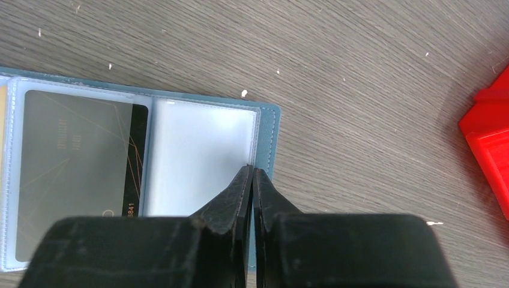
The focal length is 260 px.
What's nearer the fingertips, the empty pale pocket near (201, 156) or the grey card near (72, 167)?
Answer: The empty pale pocket
How far away is the teal cover near (269, 138) from the hand's fingertips?
Answer: 39 millimeters
